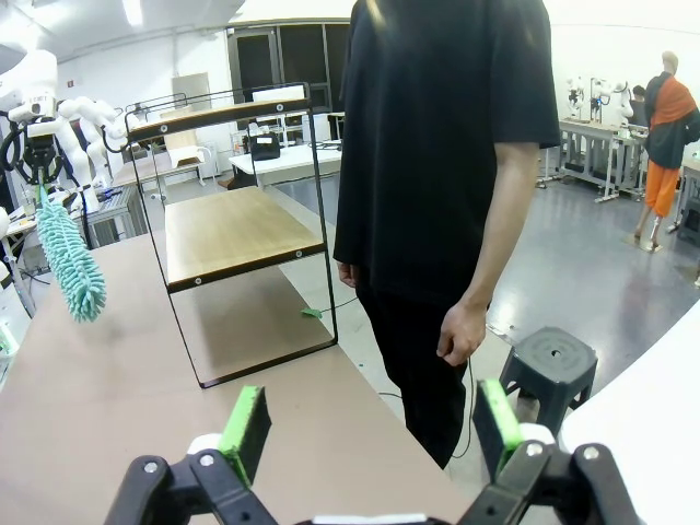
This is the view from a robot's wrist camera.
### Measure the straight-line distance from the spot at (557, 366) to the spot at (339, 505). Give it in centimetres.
Roughly 95.9 cm.

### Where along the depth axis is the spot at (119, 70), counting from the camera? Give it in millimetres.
4623 mm from the camera.

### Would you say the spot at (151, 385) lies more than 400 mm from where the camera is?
yes

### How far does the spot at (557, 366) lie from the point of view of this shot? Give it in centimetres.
It's roughly 105.7 cm from the lens.

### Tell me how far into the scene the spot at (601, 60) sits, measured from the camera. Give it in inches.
That's 154.0 in.

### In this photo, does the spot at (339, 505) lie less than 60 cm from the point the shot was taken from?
yes

